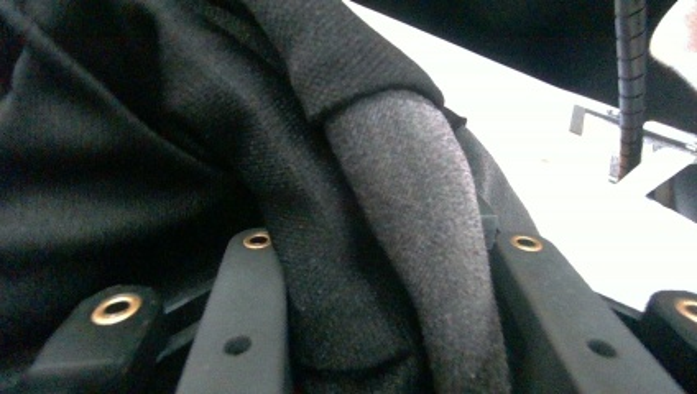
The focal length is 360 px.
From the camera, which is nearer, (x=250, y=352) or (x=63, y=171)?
(x=250, y=352)

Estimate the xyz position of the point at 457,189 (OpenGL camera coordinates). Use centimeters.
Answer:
(2.0, 0.1, -6.5)

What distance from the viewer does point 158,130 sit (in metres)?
0.083

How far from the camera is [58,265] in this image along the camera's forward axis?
81 mm

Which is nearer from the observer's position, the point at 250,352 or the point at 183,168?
the point at 250,352

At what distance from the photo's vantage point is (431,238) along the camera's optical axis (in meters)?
0.062

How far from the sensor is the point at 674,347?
60 millimetres

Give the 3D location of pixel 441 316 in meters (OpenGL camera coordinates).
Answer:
(0.016, -0.021, -0.063)

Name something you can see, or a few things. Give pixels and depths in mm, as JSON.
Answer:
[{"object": "black cloth", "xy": [395, 164], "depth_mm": 63}]

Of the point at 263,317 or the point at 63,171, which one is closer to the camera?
the point at 263,317

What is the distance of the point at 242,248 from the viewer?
3.01 inches

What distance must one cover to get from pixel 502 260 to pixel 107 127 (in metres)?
0.092

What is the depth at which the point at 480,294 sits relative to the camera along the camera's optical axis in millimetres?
65

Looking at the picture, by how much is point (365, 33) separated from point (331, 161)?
0.99 inches

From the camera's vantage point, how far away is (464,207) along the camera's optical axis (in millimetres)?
65

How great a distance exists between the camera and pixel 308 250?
2.71 inches

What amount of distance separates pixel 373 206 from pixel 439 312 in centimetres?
2.2

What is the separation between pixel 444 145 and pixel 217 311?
0.050m
